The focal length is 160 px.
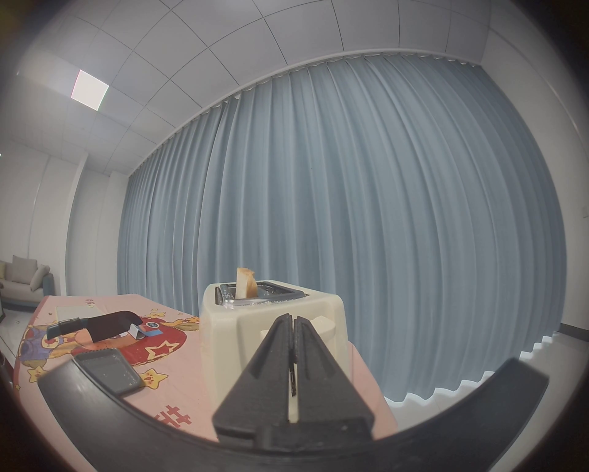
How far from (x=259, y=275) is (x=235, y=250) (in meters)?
0.299

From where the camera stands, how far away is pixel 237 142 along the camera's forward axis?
1246mm

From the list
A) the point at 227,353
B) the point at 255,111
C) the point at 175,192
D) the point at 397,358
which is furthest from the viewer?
the point at 175,192

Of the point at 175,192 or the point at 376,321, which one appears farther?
the point at 175,192

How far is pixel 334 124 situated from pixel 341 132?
0.289 ft

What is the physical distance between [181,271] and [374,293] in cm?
149.5

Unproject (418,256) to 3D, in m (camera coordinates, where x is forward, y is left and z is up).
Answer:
(0.702, -0.655, -0.107)

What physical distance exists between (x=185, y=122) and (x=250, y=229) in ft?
6.853

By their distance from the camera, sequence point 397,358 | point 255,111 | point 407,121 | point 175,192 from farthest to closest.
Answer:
point 175,192 → point 255,111 → point 407,121 → point 397,358

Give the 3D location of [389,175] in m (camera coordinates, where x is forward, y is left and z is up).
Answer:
(0.802, -0.551, 0.352)

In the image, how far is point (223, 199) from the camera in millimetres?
1150

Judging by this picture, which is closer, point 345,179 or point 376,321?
point 376,321

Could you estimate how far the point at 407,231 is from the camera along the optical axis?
2.409ft

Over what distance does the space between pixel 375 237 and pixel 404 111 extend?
37.67 inches

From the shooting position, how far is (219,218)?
1.128 m

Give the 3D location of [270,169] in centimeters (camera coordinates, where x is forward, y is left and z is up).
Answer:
(104.5, 16.4, 45.9)

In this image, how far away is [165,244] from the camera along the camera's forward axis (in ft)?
4.592

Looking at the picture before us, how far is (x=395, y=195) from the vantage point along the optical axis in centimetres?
77.7

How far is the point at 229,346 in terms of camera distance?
3.41 inches

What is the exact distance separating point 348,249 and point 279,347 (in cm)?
82.9

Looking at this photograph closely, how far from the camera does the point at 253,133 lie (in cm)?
118.6

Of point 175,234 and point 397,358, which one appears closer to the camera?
point 397,358

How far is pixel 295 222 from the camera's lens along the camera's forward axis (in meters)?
0.922
